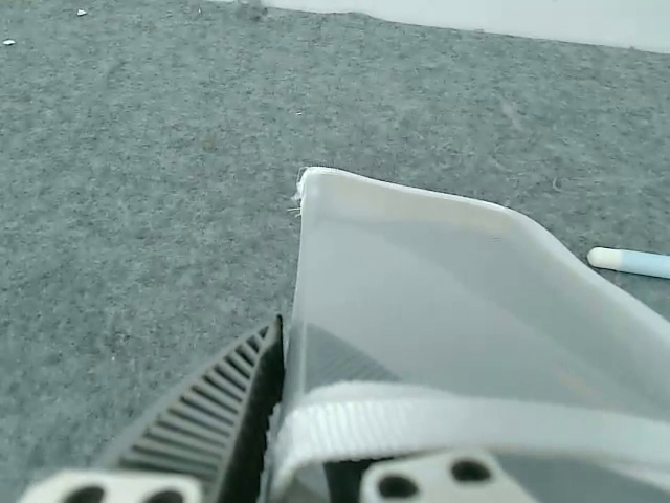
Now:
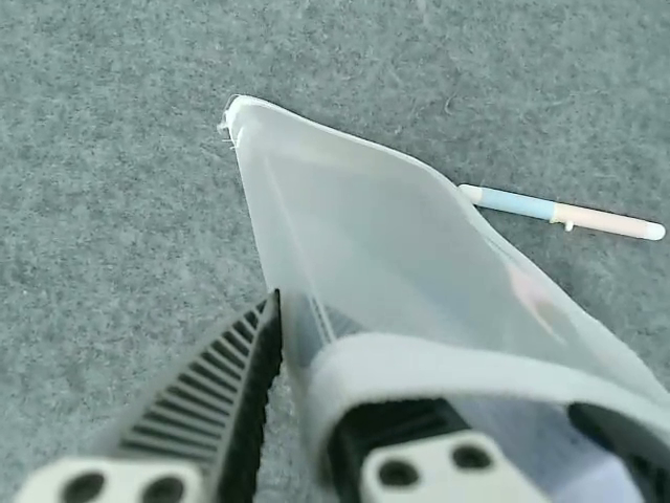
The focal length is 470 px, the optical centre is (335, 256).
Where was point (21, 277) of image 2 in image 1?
[112, 346]
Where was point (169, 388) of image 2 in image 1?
on the gripper
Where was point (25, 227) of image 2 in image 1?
[127, 297]
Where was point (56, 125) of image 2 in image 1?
[173, 209]
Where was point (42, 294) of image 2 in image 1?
[130, 364]
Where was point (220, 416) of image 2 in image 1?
on the gripper
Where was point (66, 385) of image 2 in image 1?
hidden
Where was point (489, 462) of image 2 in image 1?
on the gripper
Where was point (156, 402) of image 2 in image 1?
on the gripper
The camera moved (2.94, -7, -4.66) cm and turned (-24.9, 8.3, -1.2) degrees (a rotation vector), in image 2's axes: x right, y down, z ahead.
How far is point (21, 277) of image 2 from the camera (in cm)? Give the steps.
Same point in image 1: (112, 346)
Lens distortion: small
With the camera's turn undone = (112, 346) rotated by (24.9, -8.3, 1.2) degrees = (17, 131)
Parallax in y = 131 - 277 = -146 px
Pixels from centre = 131 - 256 = -125 px
Depth = (focal length * move down - pixels from centre * move ahead) / parallax = (470 * (-7) - (-125) * (-4.66)) / (-146) = (-3290 - 582.5) / (-146) = -3872.5 / (-146) = 26.5 cm
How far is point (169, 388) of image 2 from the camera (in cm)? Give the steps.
Same point in image 1: it moves with the camera, so can't triangulate
Depth by eye: about 9.1 cm
